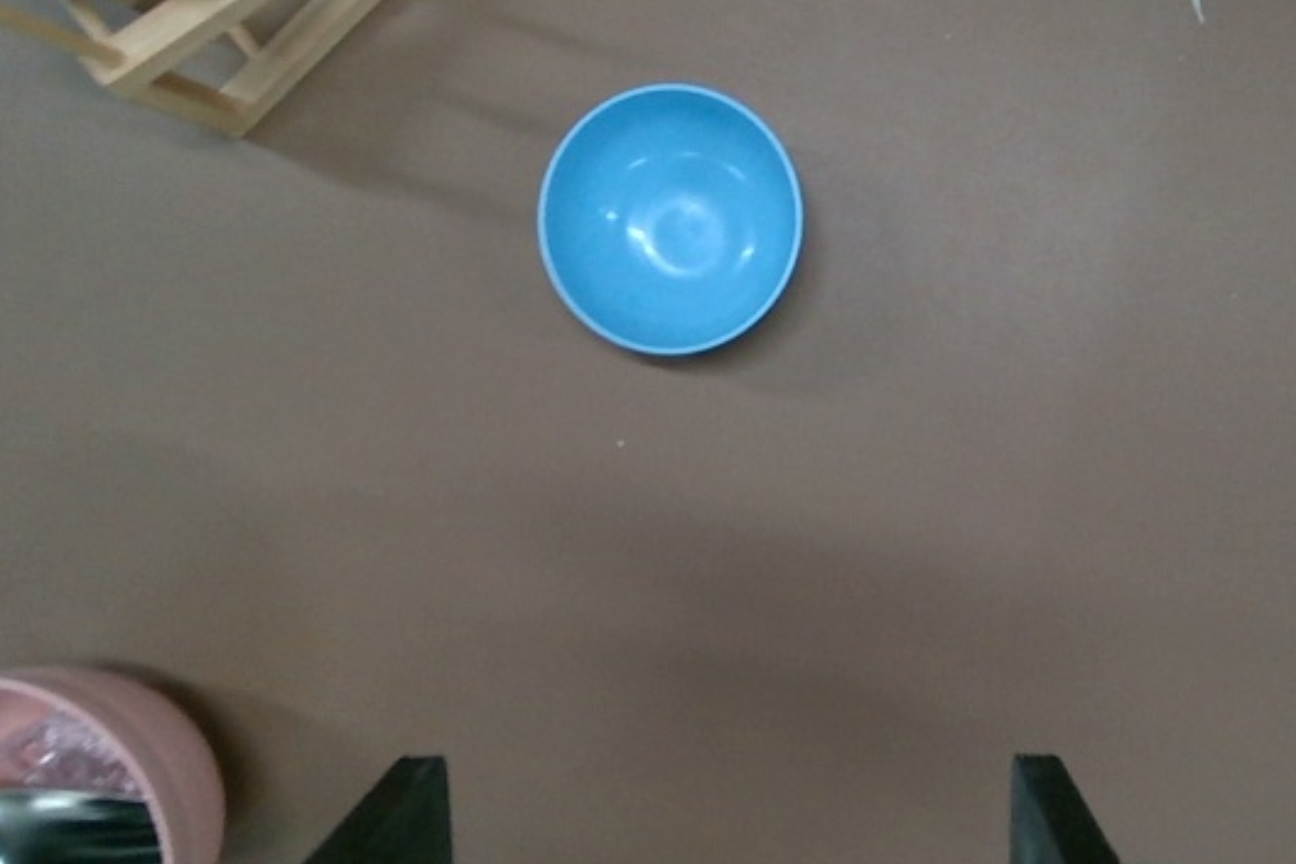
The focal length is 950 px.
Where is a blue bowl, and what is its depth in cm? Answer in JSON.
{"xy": [673, 195], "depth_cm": 51.3}
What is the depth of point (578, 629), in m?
0.550
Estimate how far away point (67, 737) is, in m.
0.552
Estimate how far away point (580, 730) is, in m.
0.555
